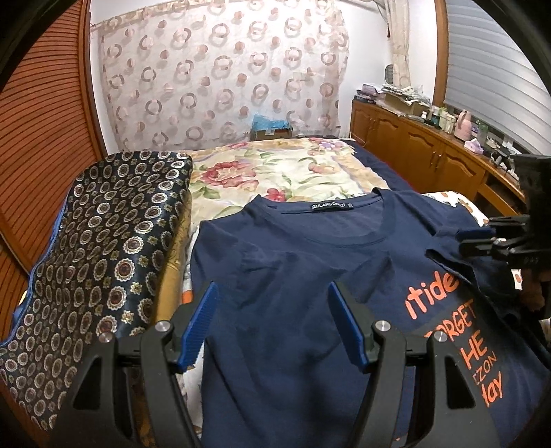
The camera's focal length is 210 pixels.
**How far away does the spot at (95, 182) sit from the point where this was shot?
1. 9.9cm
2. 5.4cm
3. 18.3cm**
3. 18.3cm

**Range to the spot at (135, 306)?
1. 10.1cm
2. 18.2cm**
1. 10.1cm

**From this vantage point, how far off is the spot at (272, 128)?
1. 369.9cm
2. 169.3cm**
2. 169.3cm

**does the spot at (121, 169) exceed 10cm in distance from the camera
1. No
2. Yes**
2. Yes

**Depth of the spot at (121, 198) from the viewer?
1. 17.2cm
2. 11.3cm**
1. 17.2cm

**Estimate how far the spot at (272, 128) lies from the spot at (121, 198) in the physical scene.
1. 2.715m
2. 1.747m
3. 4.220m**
2. 1.747m

